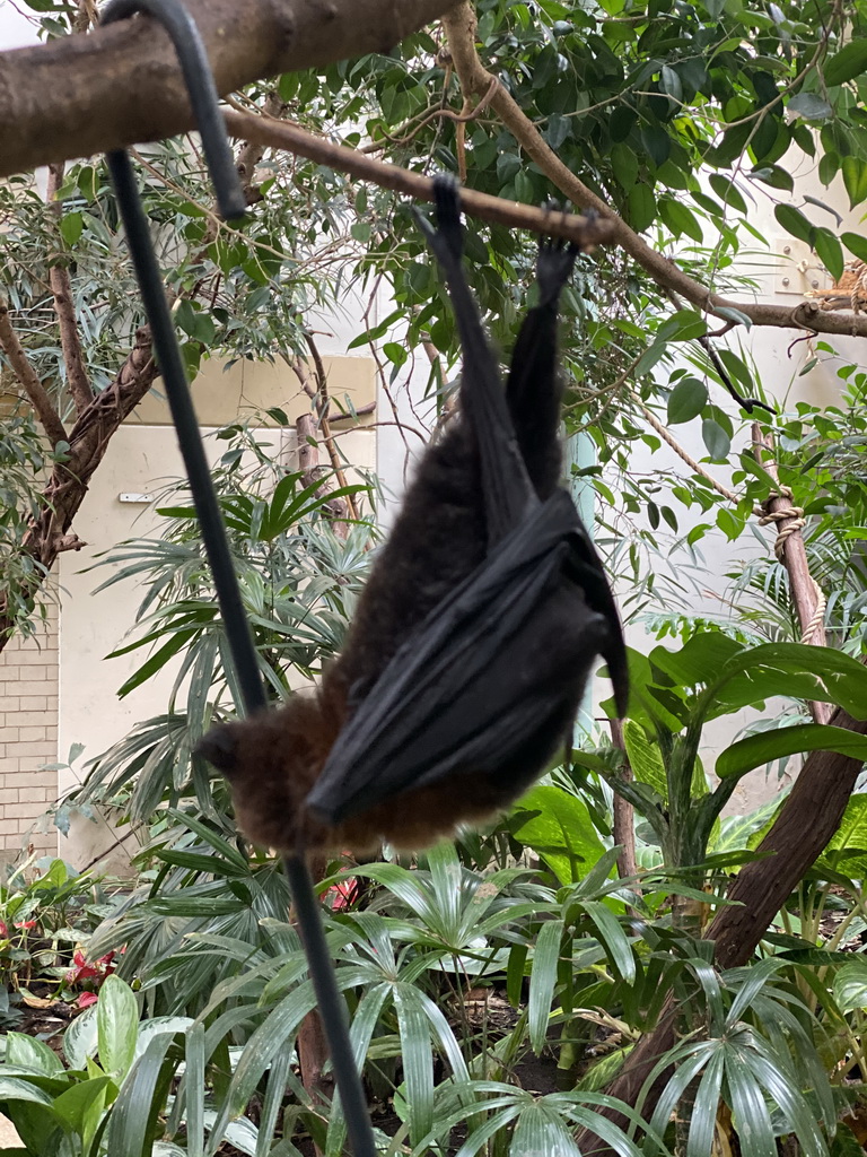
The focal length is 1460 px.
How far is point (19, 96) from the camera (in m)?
0.590
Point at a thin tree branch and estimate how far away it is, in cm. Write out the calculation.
Position in the image: (418, 183)
Opposite edges: (224, 113), (848, 331)
Apparent size = √((848 − 224)² + (331 − 113)²) = 661 px
Physical size ≈ 31.3 cm
Distance from the camera = focal length × physical size / apparent size = 1460 × 31.3 / 661 = 69.1 cm
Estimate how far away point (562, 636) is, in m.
0.607
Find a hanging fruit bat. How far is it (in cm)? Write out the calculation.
Position in the image: (447, 623)
Opposite edges: (359, 850), (572, 248)
Apparent size = √((572 − 359)² + (850 − 248)²) = 639 px
Physical size ≈ 27.4 cm
Distance from the camera = focal length × physical size / apparent size = 1460 × 27.4 / 639 = 62.6 cm
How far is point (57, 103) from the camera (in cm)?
59.4
